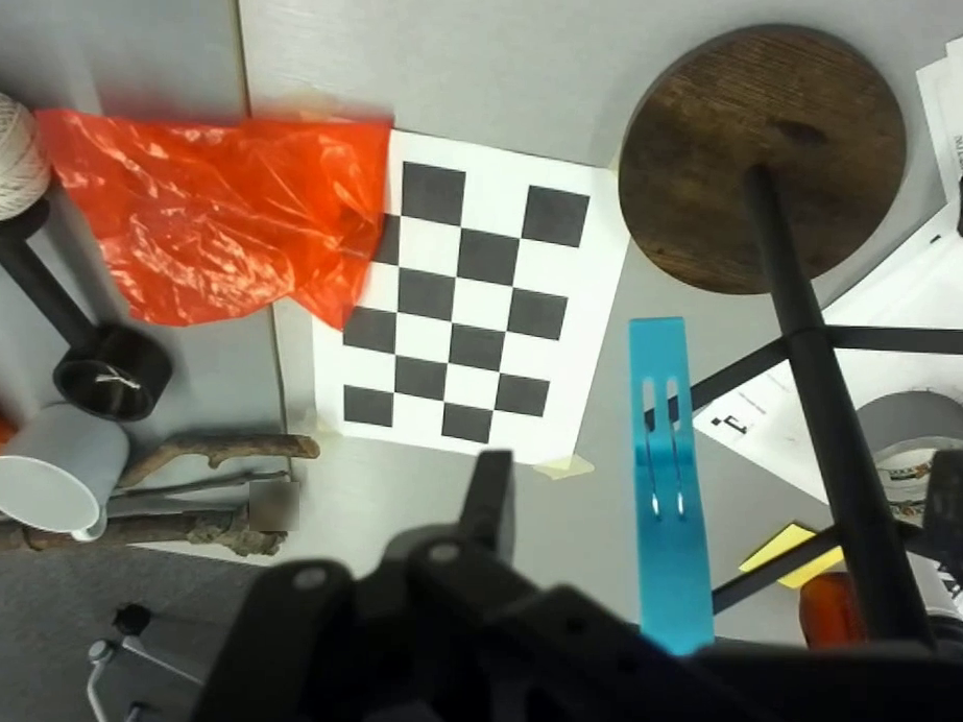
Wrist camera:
Estimate how far the black-and-white checkered sheet at (477,303) lies from the slotted light-blue plastic clip at (674,562) in the physical scene. (in m)
0.342
I'm about to grab the crumpled orange-red plastic bag. How wide is it, in m?
0.186
Checking: how far is the black-and-white checkered sheet from my camera right now, in m?
0.551
